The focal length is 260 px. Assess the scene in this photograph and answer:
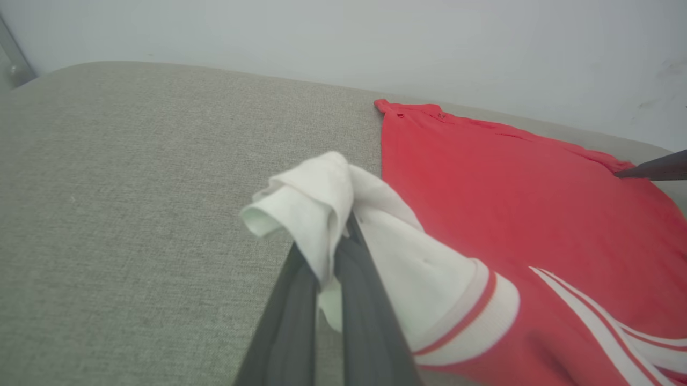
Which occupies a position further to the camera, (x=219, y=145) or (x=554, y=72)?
(x=554, y=72)

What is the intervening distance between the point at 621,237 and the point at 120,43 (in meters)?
0.822

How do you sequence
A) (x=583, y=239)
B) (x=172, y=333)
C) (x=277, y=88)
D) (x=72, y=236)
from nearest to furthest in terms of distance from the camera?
(x=172, y=333)
(x=72, y=236)
(x=583, y=239)
(x=277, y=88)

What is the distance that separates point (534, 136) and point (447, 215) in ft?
0.742

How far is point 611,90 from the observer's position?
56.9 centimetres

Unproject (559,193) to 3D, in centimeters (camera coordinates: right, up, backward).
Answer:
(21.8, -1.0, -25.8)

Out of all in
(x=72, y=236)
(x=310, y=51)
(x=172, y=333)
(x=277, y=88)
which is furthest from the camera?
(x=310, y=51)

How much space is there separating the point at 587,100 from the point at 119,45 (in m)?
1.022

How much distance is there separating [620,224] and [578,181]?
58 mm

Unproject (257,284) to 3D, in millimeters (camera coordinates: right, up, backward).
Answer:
(-49, -60, -154)

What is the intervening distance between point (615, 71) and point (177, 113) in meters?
0.823

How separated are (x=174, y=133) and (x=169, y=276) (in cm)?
14.4

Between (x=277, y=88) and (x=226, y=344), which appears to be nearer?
(x=226, y=344)

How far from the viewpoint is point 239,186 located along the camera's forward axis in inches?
8.01

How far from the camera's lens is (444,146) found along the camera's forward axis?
0.286 meters

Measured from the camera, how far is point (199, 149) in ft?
0.744

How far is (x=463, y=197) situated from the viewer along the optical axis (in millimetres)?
234

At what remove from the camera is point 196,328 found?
5.29 inches

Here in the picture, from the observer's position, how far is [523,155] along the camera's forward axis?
0.983ft

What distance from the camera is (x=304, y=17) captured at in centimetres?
48.0

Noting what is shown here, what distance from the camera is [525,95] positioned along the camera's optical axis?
58.1 centimetres

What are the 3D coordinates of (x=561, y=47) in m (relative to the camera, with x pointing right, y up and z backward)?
(0.441, 0.274, -0.511)

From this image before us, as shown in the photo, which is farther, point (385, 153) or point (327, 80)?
point (327, 80)
